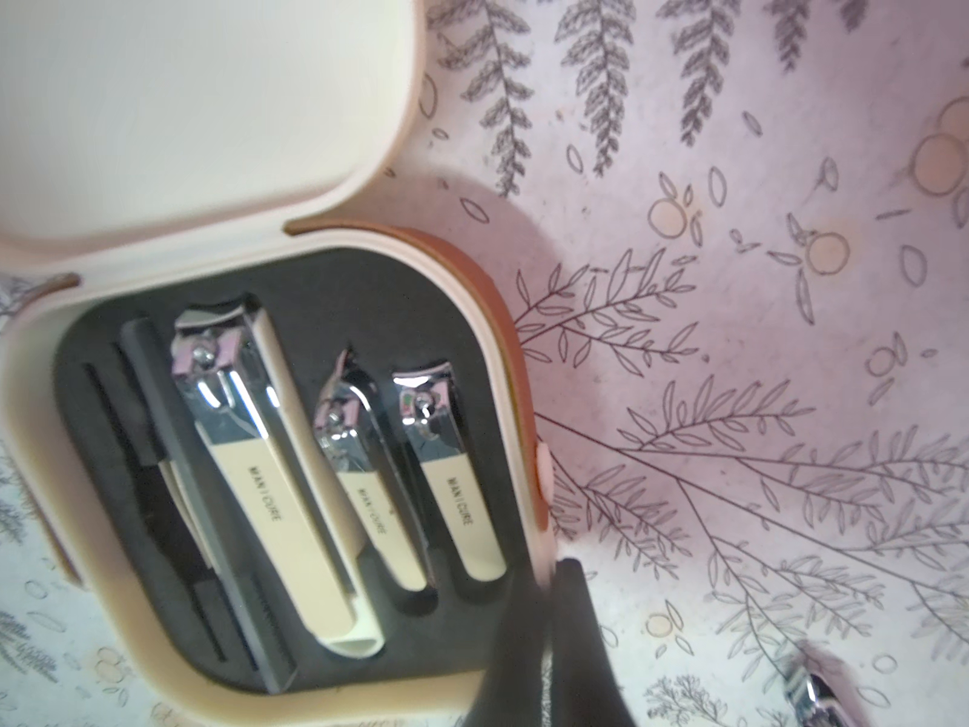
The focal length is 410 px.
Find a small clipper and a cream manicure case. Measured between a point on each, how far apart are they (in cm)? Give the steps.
Small clipper: at (425, 387), depth ≈ 8.1 cm
Cream manicure case: at (174, 129), depth ≈ 7.5 cm
Gap in the image plane ≈ 6.3 cm
Depth gap = 8.1 − 7.5 = 0.6 cm
Total distance = √(gap in the image plane² + depth gap²) = √(6.3² + 0.6²) = 6.3 cm
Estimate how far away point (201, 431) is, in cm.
8.0
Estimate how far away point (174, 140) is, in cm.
7.6
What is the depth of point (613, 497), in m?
0.103
